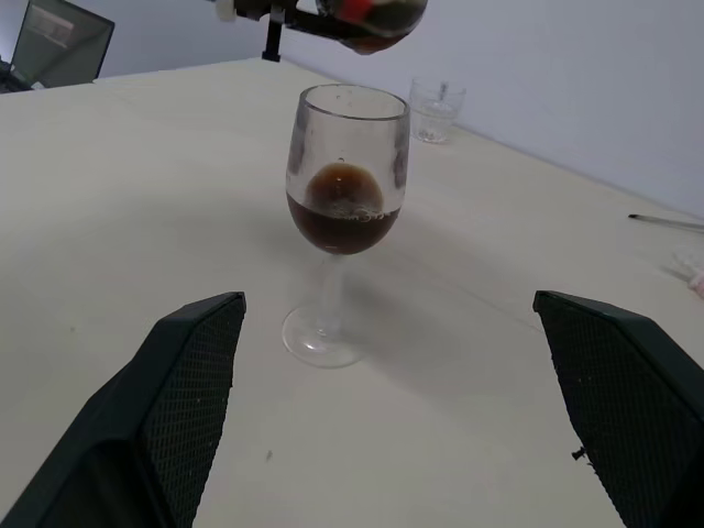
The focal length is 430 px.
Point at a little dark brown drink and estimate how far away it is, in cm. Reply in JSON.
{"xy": [341, 219], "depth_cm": 23.8}
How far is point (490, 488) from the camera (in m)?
0.24
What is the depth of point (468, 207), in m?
0.51
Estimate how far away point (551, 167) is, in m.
0.65
